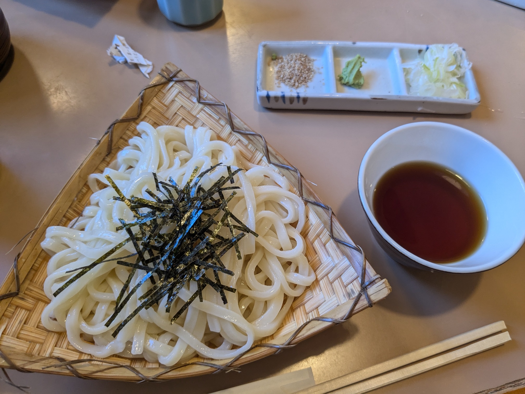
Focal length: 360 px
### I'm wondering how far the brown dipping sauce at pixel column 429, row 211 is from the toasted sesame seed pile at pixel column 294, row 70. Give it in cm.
17.5 cm

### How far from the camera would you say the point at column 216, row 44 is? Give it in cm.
36.5 cm

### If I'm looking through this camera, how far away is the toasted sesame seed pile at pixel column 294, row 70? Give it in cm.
32.7 cm

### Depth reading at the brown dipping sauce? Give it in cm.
23.5 cm

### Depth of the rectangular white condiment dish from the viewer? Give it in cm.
29.7 cm

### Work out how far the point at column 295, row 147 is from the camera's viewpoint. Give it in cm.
30.1 cm

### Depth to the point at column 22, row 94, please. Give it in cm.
32.6 cm

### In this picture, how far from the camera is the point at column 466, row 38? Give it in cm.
36.9 cm

